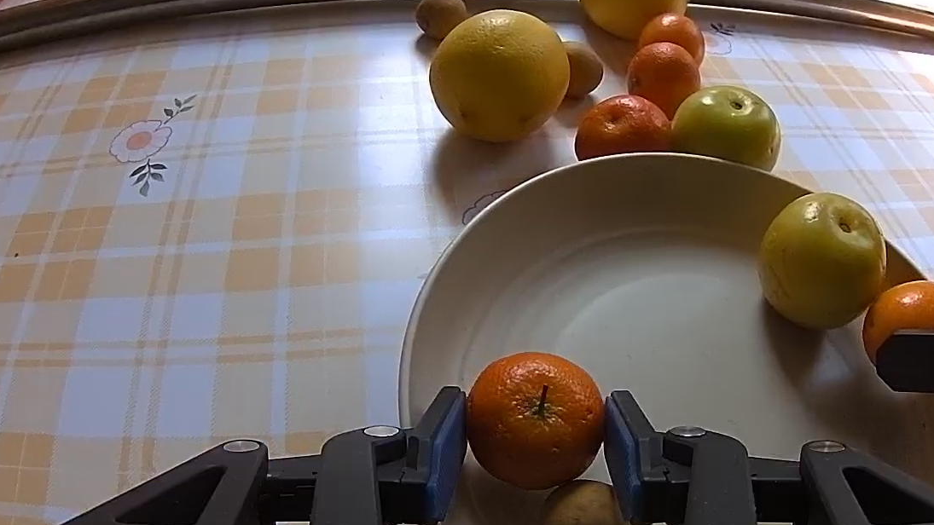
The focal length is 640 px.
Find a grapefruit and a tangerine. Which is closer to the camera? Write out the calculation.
Grapefruit: at (500, 74), depth ≈ 24.1 cm
Tangerine: at (536, 417), depth ≈ 13.9 cm
Compare the depths: 13.9 < 24.1
Closer: tangerine
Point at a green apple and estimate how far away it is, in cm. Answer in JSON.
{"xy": [727, 128], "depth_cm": 24.3}
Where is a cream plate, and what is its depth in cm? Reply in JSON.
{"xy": [629, 274], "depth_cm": 22.5}
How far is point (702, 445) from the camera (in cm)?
10.3
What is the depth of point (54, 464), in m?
0.149
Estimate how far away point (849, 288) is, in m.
0.190
